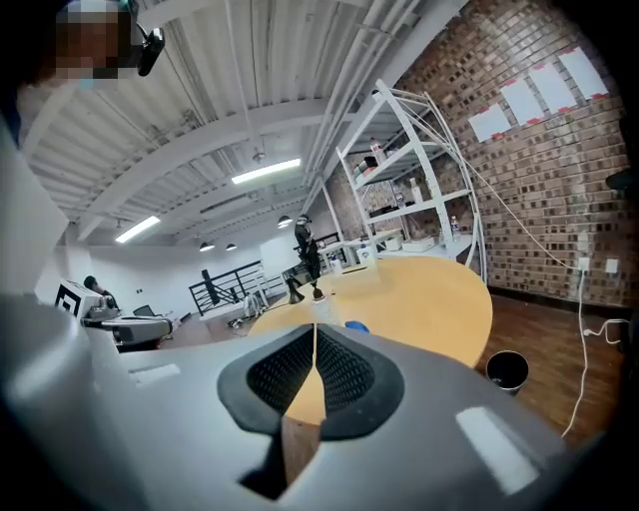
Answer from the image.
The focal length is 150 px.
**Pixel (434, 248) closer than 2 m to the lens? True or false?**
True.

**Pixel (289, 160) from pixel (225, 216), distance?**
3.19 m.

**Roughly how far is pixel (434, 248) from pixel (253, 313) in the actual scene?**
2.92 m.

